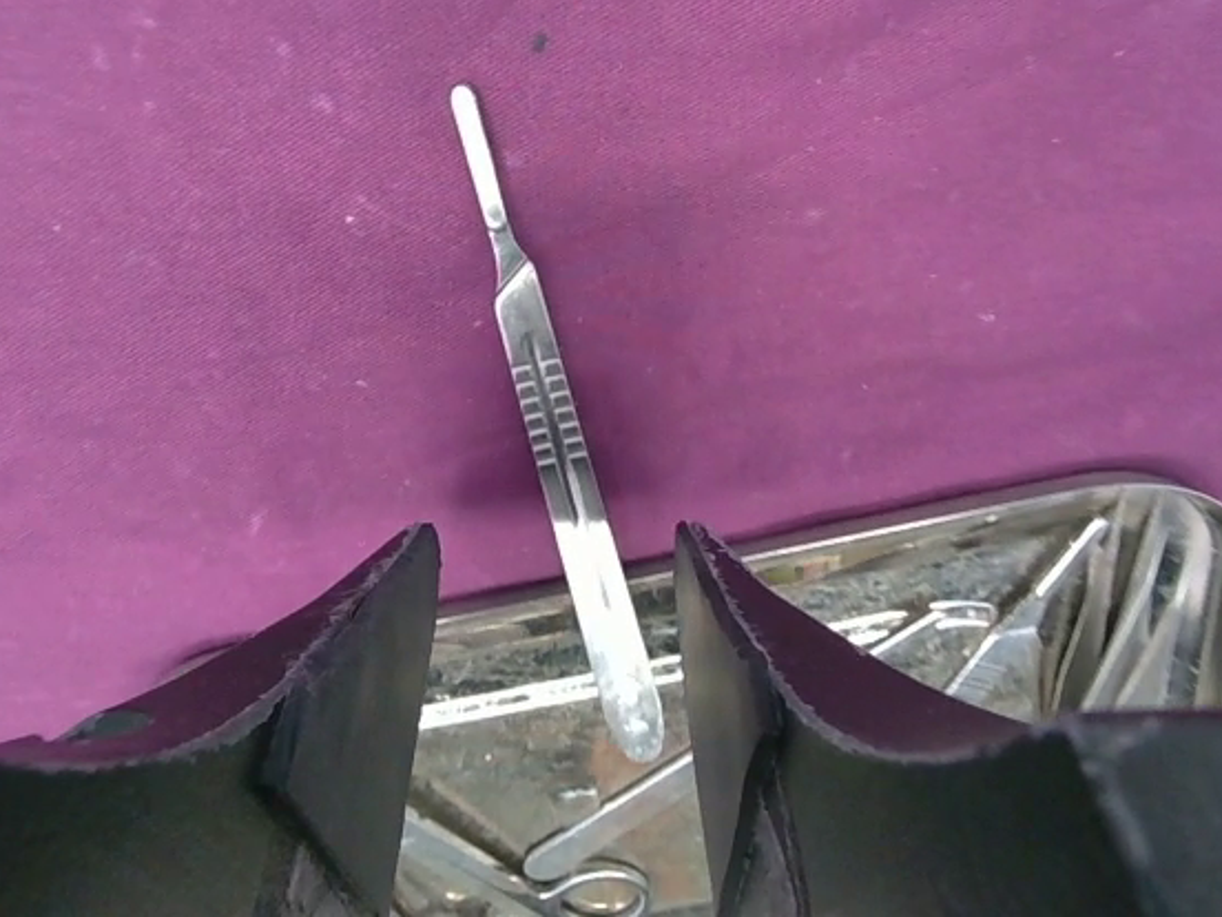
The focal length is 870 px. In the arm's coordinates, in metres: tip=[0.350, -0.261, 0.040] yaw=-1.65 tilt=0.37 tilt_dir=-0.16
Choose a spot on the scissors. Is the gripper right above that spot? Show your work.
Scissors: at (441, 851)
Going straight down, the gripper lands at: (558, 483)
Gap right in the image ≈ -0.032 m
Gap up in the image ≈ -0.115 m
Image right, in the arm's axes = (cos(yaw), sin(yaw)) = (cos(-1.65), sin(-1.65)) = (-0.079, -0.997)
Image up, in the arm's axes = (-sin(yaw), cos(yaw)) = (0.997, -0.079)
Move = gap right * image right + gap up * image up = -0.032 * (-0.079, -0.997) + (-0.115) * (0.997, -0.079) = (-0.112, 0.041) m
New position = tip + move = (0.350, -0.261) + (-0.112, 0.041) = (0.238, -0.220) m
Distance to move = sqrt((-0.112)^2 + 0.041^2) = 0.119 m
Lined up (within 0.02 m)? 0.119 >= 0.02, so no
